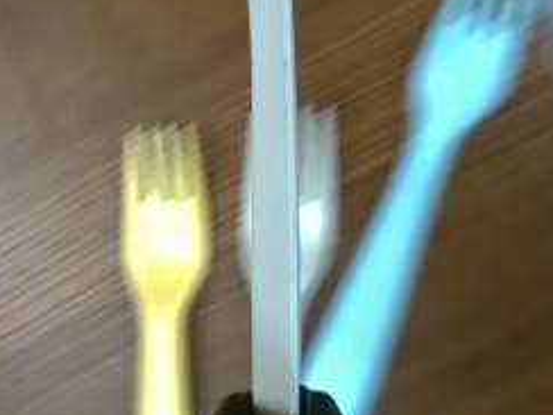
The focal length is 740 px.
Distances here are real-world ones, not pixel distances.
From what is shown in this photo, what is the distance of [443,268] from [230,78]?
89 millimetres

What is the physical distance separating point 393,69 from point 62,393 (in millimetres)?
149

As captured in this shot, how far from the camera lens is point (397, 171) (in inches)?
8.93

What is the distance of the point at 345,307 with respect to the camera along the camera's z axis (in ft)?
0.756

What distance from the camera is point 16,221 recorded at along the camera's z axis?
0.239 meters

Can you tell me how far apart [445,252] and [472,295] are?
0.016m

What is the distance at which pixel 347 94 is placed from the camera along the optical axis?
0.740 ft

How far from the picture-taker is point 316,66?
8.87 inches

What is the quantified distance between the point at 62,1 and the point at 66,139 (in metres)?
0.044

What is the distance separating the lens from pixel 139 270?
9.07 inches

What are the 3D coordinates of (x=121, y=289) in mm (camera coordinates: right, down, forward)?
(-50, 26, 238)

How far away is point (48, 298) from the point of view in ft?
0.790

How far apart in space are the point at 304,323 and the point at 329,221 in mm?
33

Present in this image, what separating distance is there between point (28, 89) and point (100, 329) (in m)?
0.081

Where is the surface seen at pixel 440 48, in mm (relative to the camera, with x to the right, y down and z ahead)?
(50, -49, 222)

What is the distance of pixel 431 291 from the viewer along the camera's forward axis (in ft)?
0.754

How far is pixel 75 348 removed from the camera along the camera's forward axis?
24.2 cm

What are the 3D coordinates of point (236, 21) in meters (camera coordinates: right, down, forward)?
(-0.012, -0.058, 0.227)
